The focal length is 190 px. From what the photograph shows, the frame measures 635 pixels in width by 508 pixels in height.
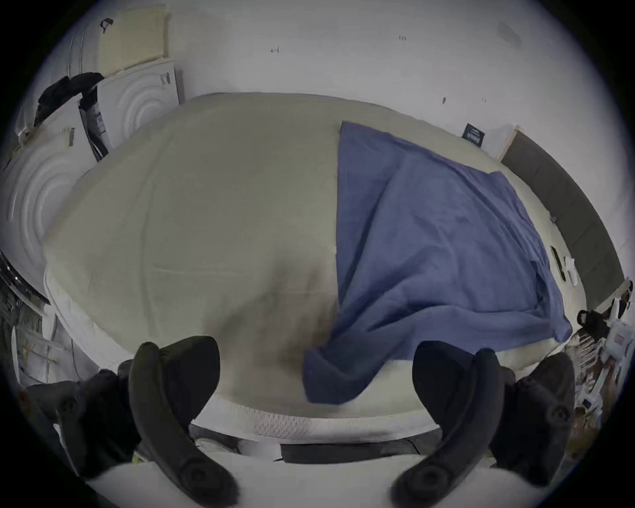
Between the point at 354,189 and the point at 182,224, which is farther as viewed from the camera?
the point at 354,189

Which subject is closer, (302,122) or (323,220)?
(323,220)

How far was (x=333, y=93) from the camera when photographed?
0.766 m

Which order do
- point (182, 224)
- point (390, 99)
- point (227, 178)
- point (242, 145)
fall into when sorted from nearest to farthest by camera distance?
point (182, 224) < point (227, 178) < point (242, 145) < point (390, 99)

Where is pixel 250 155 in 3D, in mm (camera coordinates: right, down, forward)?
(-113, -167, 274)

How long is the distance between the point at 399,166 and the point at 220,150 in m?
0.328

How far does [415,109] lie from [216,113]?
40.10 inches

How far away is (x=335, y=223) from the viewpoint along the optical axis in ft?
0.699

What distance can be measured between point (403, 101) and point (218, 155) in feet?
3.458

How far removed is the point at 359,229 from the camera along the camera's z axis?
213mm

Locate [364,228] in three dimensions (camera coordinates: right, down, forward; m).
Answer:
(0.055, -0.031, 0.214)

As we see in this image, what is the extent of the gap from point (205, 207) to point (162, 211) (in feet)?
0.243

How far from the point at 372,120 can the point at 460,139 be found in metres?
0.742

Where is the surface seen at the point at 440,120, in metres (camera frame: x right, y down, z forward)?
(0.730, -0.806, 0.774)

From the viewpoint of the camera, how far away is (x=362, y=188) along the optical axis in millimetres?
251

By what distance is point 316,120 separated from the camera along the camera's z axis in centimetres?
40.9

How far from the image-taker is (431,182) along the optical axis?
28.5 cm

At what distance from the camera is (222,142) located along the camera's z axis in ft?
0.988

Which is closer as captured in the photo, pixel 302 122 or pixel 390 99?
pixel 302 122

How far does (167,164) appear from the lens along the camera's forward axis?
25.6cm

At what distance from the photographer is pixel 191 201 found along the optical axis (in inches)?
8.25

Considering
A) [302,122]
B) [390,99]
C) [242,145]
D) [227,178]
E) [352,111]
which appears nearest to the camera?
[227,178]

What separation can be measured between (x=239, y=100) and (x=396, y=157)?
2.305 feet
